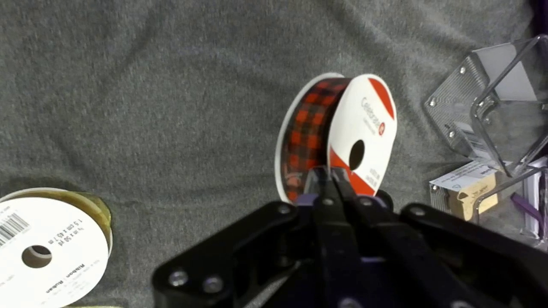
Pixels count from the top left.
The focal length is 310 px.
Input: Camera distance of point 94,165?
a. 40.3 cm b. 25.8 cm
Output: b
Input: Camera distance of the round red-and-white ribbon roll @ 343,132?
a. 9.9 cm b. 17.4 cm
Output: b
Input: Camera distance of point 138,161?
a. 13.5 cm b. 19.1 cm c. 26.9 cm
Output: c
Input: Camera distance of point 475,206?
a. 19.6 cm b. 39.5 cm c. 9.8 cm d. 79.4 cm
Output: b
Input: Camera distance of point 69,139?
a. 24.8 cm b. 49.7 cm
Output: a
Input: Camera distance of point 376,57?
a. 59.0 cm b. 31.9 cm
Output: b
